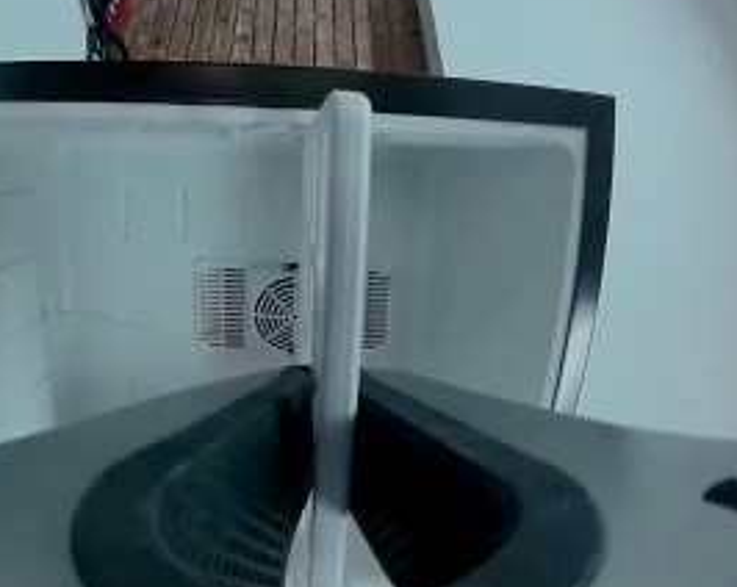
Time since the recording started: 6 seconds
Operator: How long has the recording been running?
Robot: 6 seconds
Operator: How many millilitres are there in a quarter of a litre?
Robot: There are 250 millilitres in a quarter of a litre.
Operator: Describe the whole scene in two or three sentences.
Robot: Two dark gripper fingers hold a thin, pale panel upright in front of an open, empty white compartment with a dark rim. The compartment's back wall has slotted and circular vents. Reddish-brown slats or bricks show at the top, with pale surfaces around.
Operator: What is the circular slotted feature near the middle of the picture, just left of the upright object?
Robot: Vent
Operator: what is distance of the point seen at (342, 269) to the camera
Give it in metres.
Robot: 0.091 metres
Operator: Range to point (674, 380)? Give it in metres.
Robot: 0.952 metres
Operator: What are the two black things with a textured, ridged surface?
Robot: They are the fingers of a gripper.
